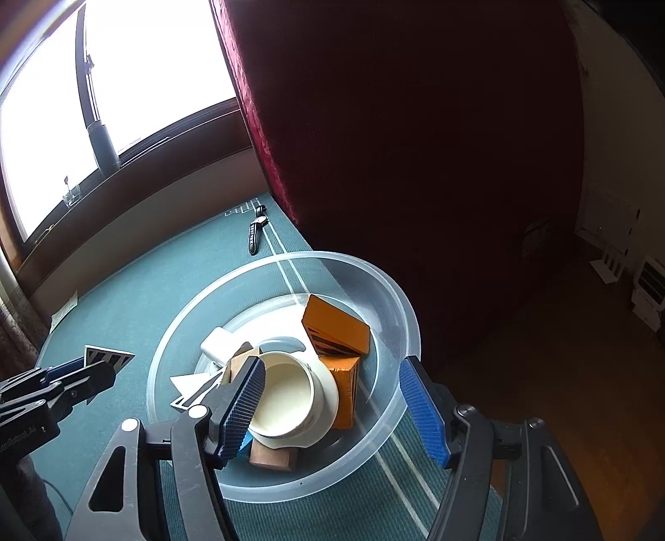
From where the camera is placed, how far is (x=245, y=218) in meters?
0.48

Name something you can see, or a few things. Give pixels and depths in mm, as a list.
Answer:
- cream cup (287, 402): 134 mm

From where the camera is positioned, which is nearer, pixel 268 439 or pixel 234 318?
pixel 268 439

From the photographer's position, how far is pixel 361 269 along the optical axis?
0.22 m

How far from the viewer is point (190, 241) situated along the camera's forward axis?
476 millimetres

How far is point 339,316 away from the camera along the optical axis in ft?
0.66

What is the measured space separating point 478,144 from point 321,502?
2.325ft

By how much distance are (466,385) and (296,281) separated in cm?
78.6

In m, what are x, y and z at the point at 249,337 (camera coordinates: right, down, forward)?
(-0.081, 0.043, 0.233)

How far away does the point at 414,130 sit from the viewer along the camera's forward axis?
40.9 cm

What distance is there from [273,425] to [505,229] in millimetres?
841

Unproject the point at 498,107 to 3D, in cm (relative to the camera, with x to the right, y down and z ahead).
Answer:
(44.1, -49.7, 44.1)

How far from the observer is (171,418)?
15.9 centimetres

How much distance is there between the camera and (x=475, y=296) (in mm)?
756

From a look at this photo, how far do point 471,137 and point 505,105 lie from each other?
0.702ft

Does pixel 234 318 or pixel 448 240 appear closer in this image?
pixel 234 318

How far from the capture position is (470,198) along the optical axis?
0.55 m

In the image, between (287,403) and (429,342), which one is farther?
(429,342)
